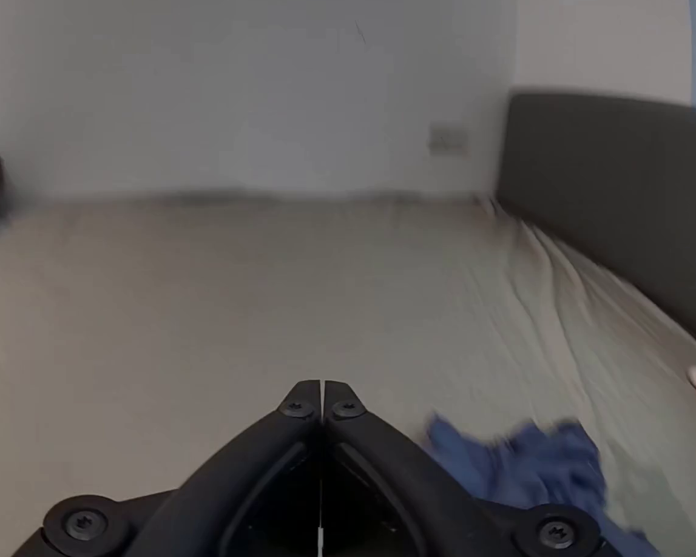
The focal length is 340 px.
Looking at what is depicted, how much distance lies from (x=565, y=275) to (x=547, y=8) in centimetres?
102.2

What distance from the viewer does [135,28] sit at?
868 mm

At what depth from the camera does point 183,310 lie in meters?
0.57

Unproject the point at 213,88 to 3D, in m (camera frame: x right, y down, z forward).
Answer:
(-0.481, -0.673, 1.047)

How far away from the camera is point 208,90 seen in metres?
1.04

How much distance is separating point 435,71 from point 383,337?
109.0 centimetres

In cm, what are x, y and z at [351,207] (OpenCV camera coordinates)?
(1.3, -24.0, 114.6)

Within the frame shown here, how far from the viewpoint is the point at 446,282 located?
2.401ft

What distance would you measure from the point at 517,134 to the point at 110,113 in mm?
1595

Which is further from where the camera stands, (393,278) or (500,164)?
(500,164)

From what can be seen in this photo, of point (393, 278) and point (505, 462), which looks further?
point (393, 278)

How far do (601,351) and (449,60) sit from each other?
114.4 centimetres

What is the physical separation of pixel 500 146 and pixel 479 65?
358mm

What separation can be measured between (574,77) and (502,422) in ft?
3.72

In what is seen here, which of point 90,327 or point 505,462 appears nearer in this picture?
point 505,462

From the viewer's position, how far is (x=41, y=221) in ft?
2.80

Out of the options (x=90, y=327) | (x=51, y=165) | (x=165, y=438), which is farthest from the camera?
(x=51, y=165)

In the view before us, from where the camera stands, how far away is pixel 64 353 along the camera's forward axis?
1.387 ft

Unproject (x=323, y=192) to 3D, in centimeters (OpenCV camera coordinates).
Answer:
(-9.5, -32.9, 129.4)

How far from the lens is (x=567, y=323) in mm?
602

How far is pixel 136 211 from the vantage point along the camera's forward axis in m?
0.98

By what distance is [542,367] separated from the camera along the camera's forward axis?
502mm

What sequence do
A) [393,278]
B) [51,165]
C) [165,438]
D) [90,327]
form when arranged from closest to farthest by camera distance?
[165,438] < [90,327] < [393,278] < [51,165]
